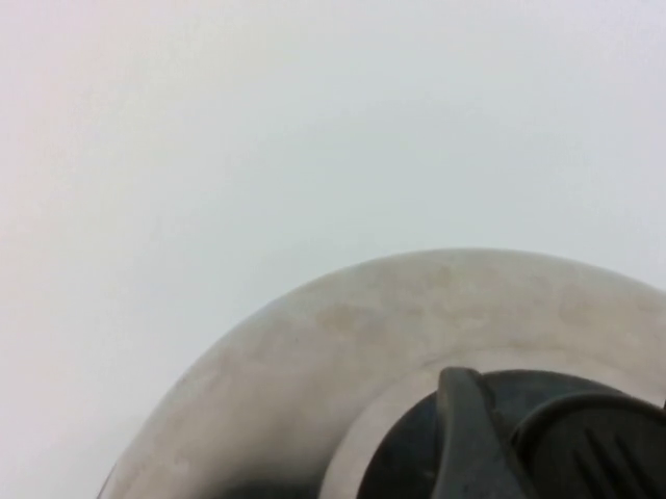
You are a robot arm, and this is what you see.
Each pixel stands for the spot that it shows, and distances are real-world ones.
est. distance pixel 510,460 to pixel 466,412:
1.1 centimeters
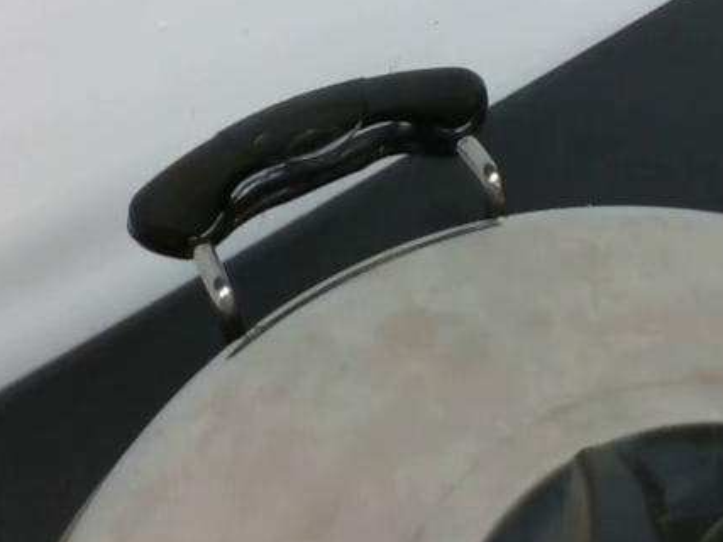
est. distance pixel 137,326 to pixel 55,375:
3.6 centimeters
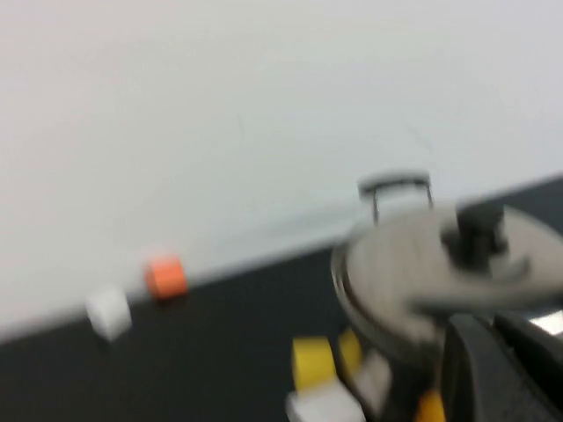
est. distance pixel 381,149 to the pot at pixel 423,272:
31.8 centimeters
